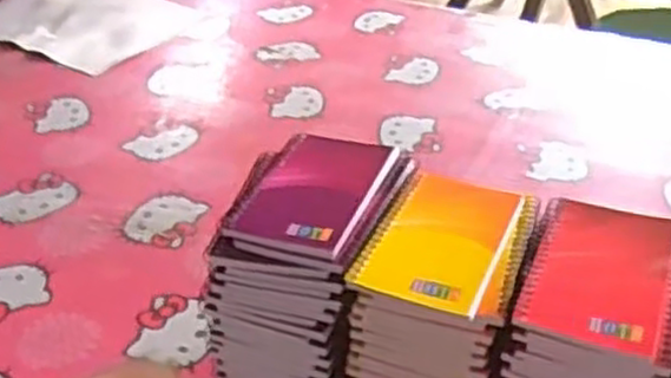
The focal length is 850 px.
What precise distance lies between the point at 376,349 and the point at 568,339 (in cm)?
12.7

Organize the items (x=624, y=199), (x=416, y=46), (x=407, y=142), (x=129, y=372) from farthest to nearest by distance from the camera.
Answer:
(x=416, y=46) > (x=407, y=142) > (x=624, y=199) > (x=129, y=372)

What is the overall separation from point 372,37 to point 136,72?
32.0 centimetres

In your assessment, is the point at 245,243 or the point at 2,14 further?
the point at 2,14

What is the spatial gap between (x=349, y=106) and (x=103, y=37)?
0.390m

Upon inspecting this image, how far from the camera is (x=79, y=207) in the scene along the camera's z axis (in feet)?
2.840

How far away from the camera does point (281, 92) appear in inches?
41.13

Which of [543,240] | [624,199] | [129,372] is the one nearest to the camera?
[543,240]

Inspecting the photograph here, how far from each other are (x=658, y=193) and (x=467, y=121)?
0.230 m

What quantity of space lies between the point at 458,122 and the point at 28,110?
0.508 m

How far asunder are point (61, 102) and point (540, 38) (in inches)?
24.91

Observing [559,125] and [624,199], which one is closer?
[624,199]

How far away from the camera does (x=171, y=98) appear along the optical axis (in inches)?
41.22

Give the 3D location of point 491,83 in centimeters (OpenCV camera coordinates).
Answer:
(19.5, -13.2, 105.4)

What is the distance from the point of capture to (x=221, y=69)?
1.107m

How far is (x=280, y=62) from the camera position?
3.662ft

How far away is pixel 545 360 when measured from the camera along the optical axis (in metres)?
0.507

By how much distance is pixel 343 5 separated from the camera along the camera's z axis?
1264mm

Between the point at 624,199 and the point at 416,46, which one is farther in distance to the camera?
the point at 416,46

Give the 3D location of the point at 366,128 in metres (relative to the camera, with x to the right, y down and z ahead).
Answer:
(0.035, -0.070, 0.972)

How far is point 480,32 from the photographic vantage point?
1.179 metres

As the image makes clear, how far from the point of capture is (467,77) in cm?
107.2

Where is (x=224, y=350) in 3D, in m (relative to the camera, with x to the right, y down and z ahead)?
(-0.078, 0.113, 0.614)
